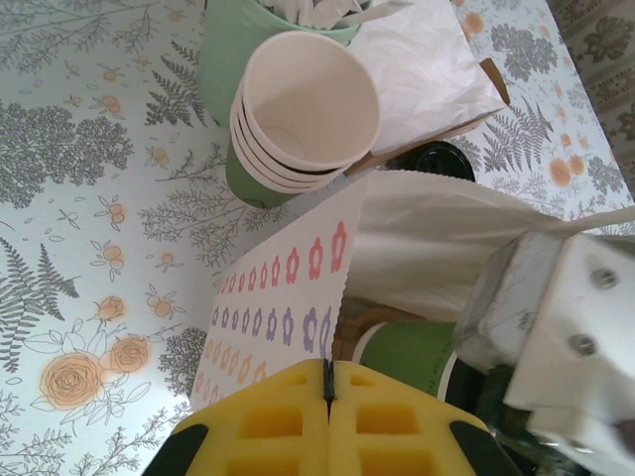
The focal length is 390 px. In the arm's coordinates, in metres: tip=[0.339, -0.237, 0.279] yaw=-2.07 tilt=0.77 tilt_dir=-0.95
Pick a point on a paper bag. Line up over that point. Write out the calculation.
Paper bag: pixel (305, 262)
Where the gripper would land: (282, 366)
Offset right in the image: about 0.006 m
Offset up in the image: about 0.034 m
Image right, in the arm's axes = (cos(yaw), sin(yaw)) = (cos(-2.07), sin(-2.07)) = (-0.479, -0.878)
Image up, in the arm's axes = (-sin(yaw), cos(yaw)) = (0.878, -0.479)
Move = offset right * image right + offset up * image up = 0.006 * (-0.479, -0.878) + 0.034 * (0.878, -0.479) = (0.027, -0.022) m
Target = tip + move = (0.339, -0.237) + (0.027, -0.022) = (0.366, -0.259) m
Length of the move = sqrt(0.027^2 + (-0.022)^2) = 0.035 m
Lined up before the move (within 0.02 m)? 0.035 >= 0.02, so no
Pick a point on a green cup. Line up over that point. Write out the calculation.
Green cup: pixel (239, 24)
Where the gripper would land: (282, 366)
Offset right in the image: about -0.006 m
Offset up in the image: about 0.204 m
Image right, in the arm's axes = (cos(yaw), sin(yaw)) = (cos(-2.07), sin(-2.07)) = (-0.479, -0.878)
Image up, in the arm's axes = (-sin(yaw), cos(yaw)) = (0.878, -0.479)
Move = offset right * image right + offset up * image up = -0.006 * (-0.479, -0.878) + 0.204 * (0.878, -0.479) = (0.182, -0.092) m
Target = tip + move = (0.339, -0.237) + (0.182, -0.092) = (0.521, -0.329) m
Length of the move = sqrt(0.182^2 + (-0.092)^2) = 0.204 m
Lined up before the move (within 0.02 m)? 0.204 >= 0.02, so no
